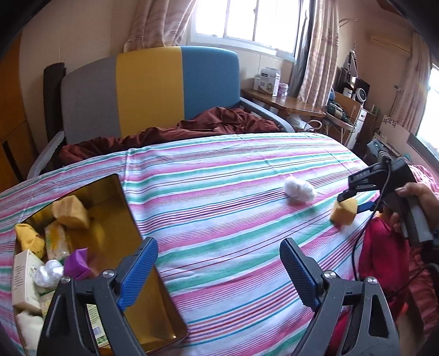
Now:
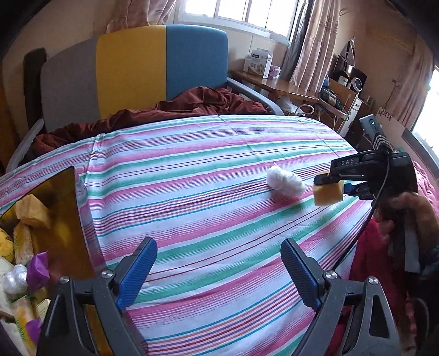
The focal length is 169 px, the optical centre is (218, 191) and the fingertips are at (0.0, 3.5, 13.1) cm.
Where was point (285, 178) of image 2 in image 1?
[299, 186]
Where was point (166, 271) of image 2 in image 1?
[208, 260]
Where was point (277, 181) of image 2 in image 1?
[292, 189]
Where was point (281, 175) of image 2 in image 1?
[296, 184]
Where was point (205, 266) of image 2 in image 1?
[240, 256]
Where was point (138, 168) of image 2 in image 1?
[174, 178]
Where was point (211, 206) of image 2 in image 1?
[241, 210]
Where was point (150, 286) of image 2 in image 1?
[194, 273]
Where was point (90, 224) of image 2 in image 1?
[134, 225]
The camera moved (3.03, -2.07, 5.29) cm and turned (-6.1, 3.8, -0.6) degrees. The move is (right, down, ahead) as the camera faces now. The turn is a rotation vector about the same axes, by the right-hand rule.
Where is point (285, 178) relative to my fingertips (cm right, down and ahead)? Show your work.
Match in image 1: (299, 186)
Lens distortion: small
Without the rotation = (299, 186) rotated by (6.1, -3.8, 0.6) degrees = (286, 169)
Disparity in y = 169 - 178 = -9 px, too small to triangulate
Depth ≈ 27.1 cm
Right of the camera ≈ 11.4 cm
Down from the camera ≈ -2.2 cm
From the fingertips = (right, down, depth) - fingertips = (11.4, -2.2, 27.1) - (0.0, 3.5, 13.1) = (11.4, -5.7, 14.0) cm
Between the fingers? no
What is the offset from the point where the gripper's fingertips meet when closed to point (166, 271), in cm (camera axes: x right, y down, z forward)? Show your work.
Match in image 1: (208, 260)
Lens distortion: too large to triangulate
Depth ≈ 17.5 cm
Right of the camera ≈ -6.0 cm
Down from the camera ≈ 9.4 cm
From the fingertips = (right, down, depth) - fingertips = (-6.0, 9.4, 17.5) - (0.0, 3.5, 13.1) = (-6.0, 5.9, 4.4) cm
Between the fingers? no
